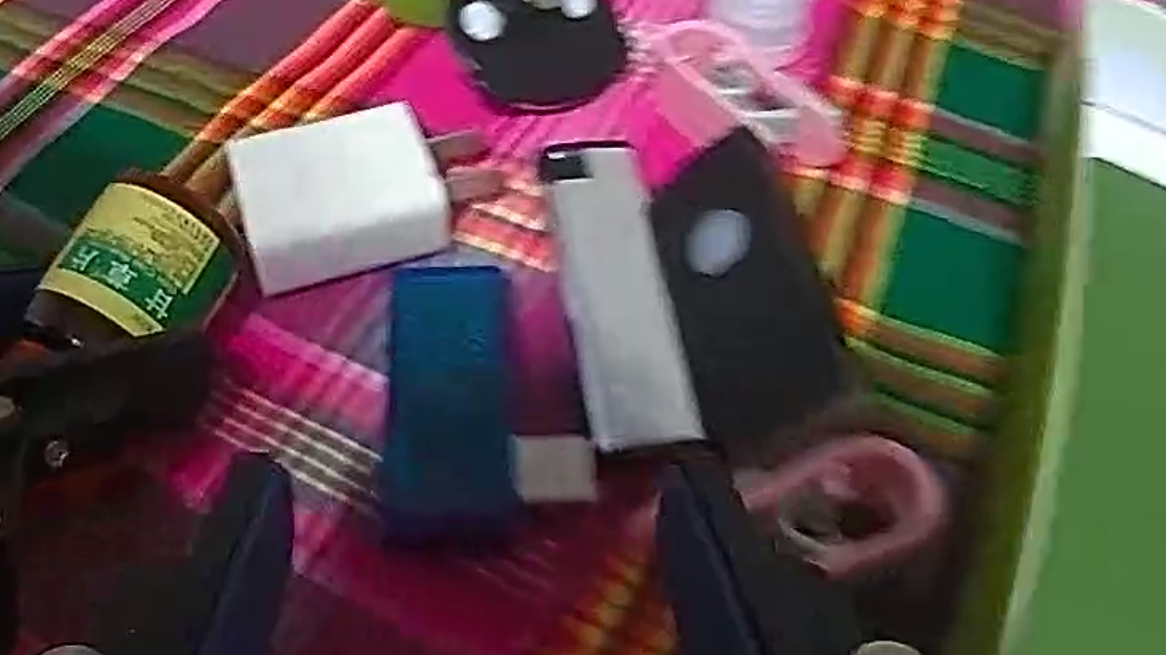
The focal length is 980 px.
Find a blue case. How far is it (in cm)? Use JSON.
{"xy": [447, 401], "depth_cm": 16.2}
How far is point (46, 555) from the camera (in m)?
0.16
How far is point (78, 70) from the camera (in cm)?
25.8
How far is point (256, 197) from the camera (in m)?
0.19
